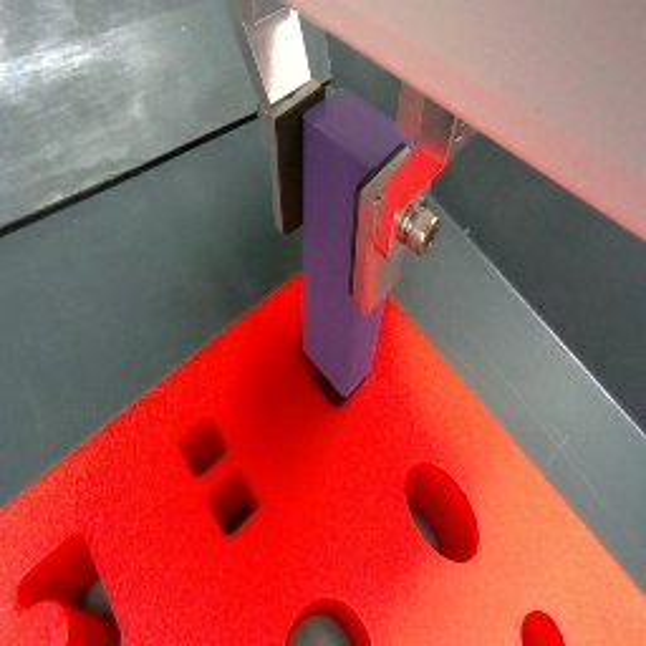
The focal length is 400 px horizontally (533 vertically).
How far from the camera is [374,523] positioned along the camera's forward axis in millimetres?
174

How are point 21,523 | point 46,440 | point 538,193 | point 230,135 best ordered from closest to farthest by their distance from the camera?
point 21,523
point 46,440
point 538,193
point 230,135

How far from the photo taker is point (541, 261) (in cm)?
28.1

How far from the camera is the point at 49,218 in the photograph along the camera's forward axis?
303mm

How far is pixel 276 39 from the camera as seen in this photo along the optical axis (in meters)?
0.129

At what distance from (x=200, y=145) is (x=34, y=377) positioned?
195mm

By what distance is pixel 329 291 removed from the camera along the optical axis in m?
0.175

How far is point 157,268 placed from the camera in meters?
0.290

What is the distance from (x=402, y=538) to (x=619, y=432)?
184mm

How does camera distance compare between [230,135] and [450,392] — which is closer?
[450,392]

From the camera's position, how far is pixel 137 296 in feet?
0.911

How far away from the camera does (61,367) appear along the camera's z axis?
0.250 meters

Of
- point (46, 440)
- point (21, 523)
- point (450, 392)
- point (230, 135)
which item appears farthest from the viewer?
point (230, 135)

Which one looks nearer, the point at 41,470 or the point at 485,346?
the point at 41,470

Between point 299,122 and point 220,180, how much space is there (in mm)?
211

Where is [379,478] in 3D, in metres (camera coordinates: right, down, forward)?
(0.030, 0.054, 0.183)

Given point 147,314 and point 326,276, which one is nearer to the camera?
point 326,276

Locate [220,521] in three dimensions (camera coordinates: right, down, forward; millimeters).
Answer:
(-47, 74, 196)

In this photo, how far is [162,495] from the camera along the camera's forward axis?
0.568 ft

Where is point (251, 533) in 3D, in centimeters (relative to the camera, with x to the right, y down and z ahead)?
(-2.8, 6.8, 16.9)

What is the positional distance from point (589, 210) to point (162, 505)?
0.278 m

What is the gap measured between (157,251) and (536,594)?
0.921 feet

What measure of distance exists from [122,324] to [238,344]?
10.9 centimetres
